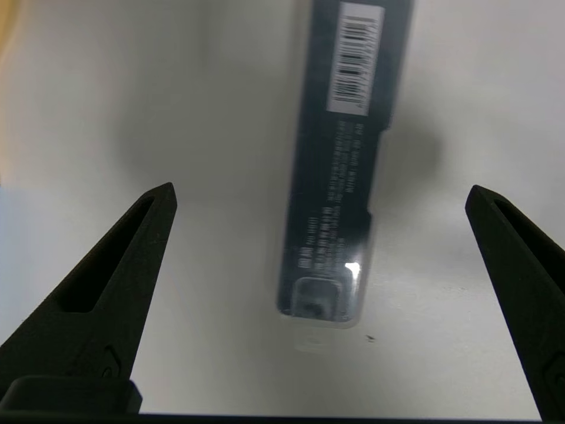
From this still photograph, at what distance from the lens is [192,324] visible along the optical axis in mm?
170

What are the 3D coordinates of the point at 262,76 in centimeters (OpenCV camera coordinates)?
(-0.7, -5.1, 14.4)

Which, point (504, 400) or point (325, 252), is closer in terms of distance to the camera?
point (325, 252)

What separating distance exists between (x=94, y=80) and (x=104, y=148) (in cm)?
2.6

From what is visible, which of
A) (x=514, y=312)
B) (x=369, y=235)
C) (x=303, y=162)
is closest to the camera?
(x=514, y=312)

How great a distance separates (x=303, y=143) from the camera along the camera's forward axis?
0.438ft

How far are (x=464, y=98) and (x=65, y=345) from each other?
0.480ft

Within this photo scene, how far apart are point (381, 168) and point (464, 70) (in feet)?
0.152

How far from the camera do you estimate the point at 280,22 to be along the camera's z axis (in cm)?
13.9

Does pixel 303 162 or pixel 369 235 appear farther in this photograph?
pixel 369 235

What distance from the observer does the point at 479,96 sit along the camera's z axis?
0.142 meters

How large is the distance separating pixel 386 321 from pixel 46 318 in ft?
0.437

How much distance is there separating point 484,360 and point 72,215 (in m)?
0.190

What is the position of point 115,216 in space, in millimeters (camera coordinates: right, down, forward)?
(-69, 2, 159)

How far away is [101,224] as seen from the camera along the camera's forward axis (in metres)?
0.160

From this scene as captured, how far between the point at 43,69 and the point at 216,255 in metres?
0.098

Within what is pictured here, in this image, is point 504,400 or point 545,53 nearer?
point 545,53

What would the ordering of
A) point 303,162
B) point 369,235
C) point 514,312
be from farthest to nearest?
point 369,235
point 303,162
point 514,312

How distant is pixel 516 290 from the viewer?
3.52 inches

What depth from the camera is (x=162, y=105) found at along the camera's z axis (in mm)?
147

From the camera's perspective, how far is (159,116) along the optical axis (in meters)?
0.149

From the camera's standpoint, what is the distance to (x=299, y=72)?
0.467 ft

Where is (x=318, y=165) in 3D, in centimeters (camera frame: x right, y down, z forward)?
(1.3, -1.6, 13.5)
